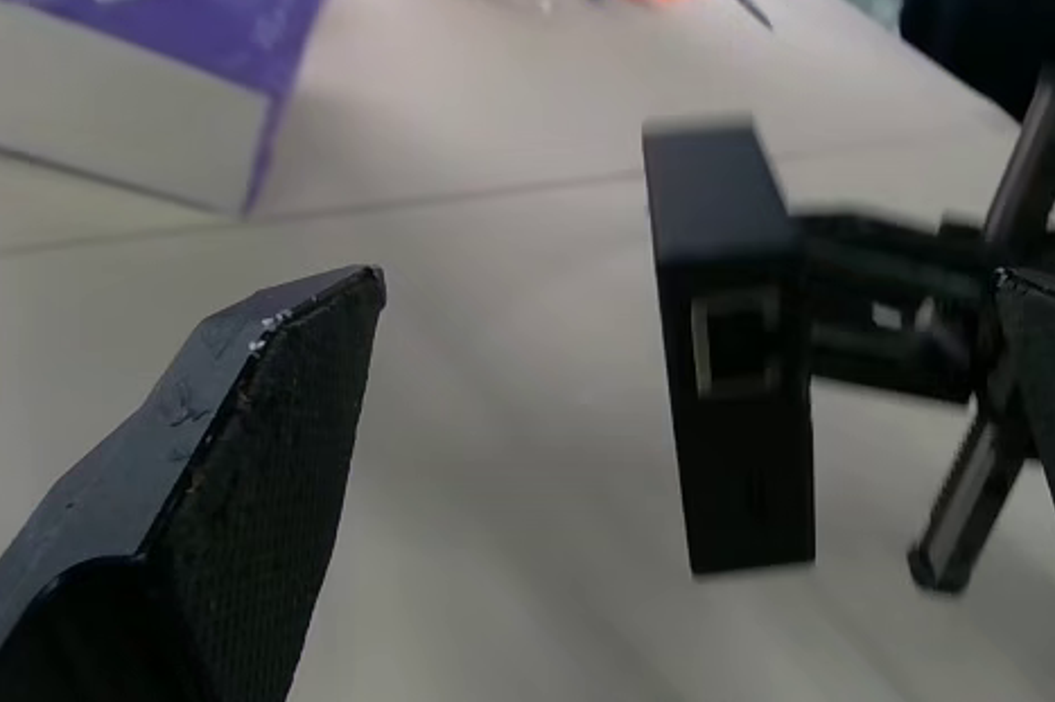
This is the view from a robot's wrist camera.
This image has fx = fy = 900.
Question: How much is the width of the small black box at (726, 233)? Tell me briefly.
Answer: The small black box at (726, 233) is approximately 22 mm in width.

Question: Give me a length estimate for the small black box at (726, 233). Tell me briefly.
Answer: Physically, the small black box at (726, 233) is about 85 mm in length.

